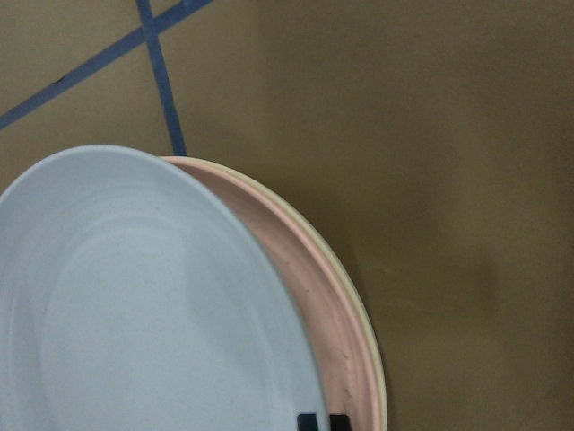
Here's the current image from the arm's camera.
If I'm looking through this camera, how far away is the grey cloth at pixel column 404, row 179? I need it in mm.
No grey cloth in view
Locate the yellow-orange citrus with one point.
No yellow-orange citrus in view
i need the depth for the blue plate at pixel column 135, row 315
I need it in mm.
204 millimetres
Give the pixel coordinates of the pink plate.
column 314, row 278
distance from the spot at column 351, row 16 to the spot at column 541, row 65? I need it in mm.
82 millimetres
